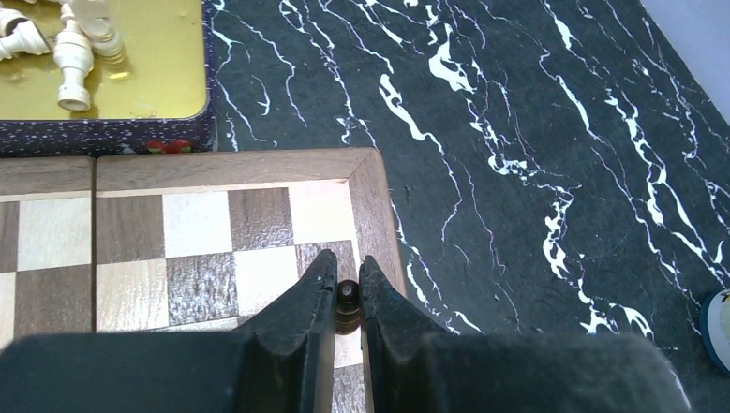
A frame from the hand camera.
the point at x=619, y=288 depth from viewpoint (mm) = 284
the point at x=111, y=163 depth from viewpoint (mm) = 186
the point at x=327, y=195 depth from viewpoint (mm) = 214
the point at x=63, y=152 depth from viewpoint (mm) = 180
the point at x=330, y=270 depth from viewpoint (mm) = 124
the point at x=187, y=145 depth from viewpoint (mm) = 194
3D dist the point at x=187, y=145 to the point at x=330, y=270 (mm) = 114
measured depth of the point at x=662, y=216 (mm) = 315
